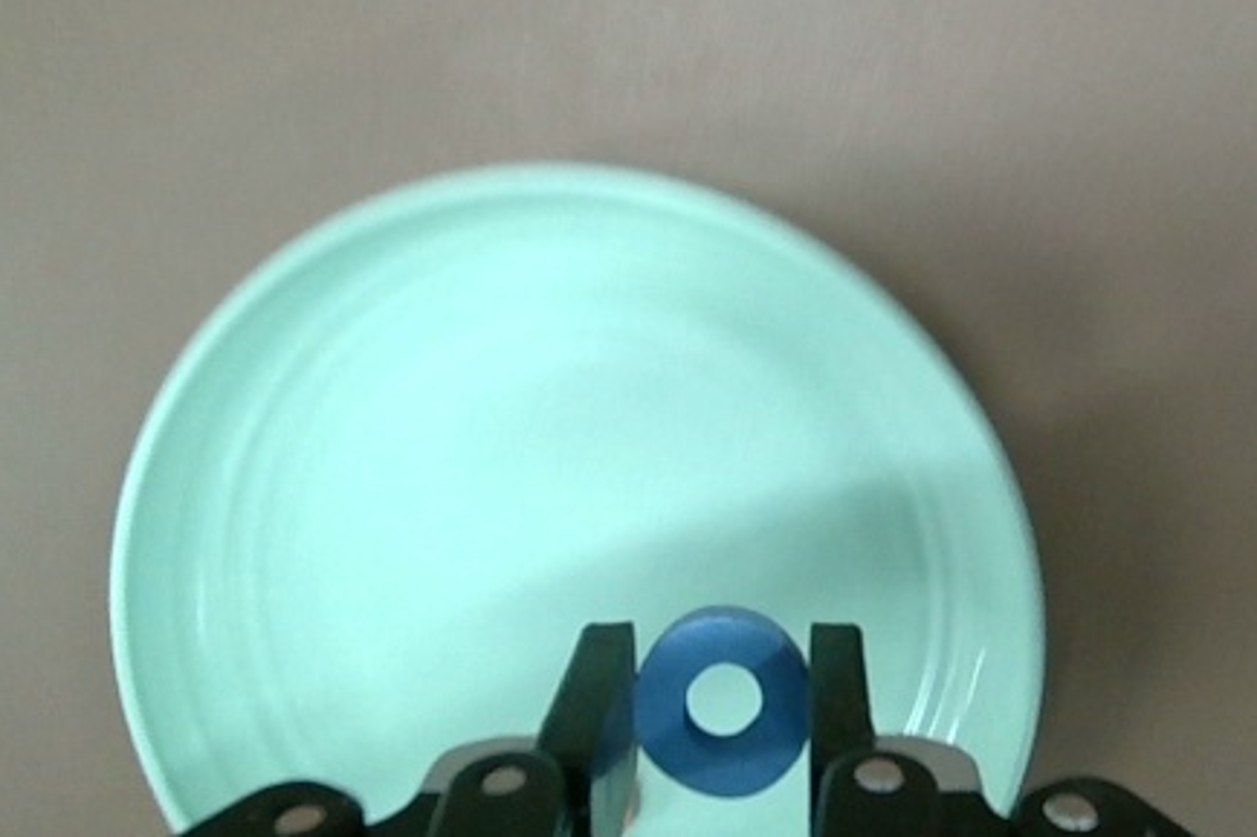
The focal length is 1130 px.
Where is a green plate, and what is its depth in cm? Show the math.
Location: (525, 404)
Opposite edges: (123, 502), (1012, 480)
Size in the image = sqrt((1012 - 123)^2 + (502 - 480)^2) = 889 px
Real size ≈ 18.5 cm
Distance from the camera = focal length * real size / size in the image = 1130 * 18.5 / 889 = 23.5 cm
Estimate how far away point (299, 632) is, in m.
0.256
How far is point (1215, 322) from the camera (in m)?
0.245
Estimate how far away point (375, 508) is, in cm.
25.4
